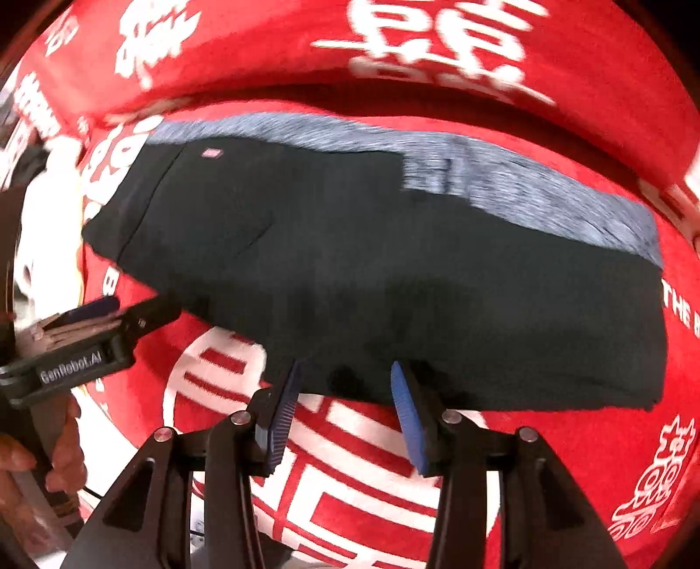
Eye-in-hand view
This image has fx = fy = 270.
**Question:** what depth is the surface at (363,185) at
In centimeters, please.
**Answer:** 18.2 centimeters

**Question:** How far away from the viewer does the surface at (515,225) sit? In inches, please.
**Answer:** 6.2 inches

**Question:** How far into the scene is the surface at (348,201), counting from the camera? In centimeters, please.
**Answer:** 18.1 centimeters

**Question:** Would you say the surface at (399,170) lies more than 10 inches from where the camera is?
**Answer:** nope

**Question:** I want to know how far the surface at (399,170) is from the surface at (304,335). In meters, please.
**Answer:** 0.135 meters

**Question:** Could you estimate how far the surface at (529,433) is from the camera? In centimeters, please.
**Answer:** 6.7 centimeters

